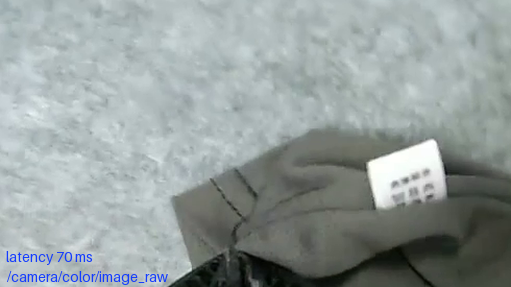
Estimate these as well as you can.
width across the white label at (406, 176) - 1.9 cm
